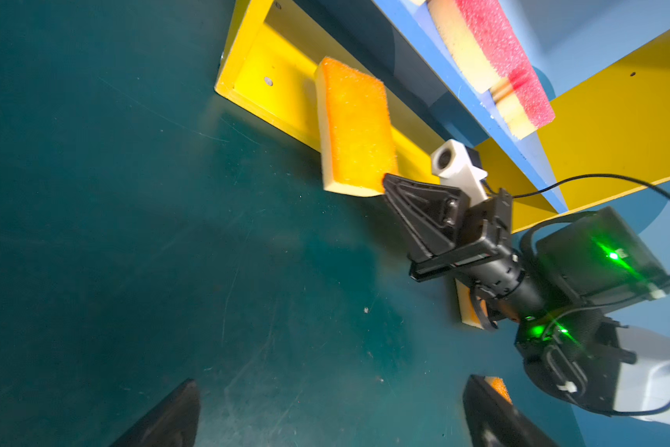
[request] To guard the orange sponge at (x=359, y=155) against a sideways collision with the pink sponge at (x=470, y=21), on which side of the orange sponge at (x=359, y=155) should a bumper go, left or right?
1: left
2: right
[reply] 2: right
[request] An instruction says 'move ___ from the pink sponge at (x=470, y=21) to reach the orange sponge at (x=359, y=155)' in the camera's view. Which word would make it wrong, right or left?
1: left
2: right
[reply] 2: right
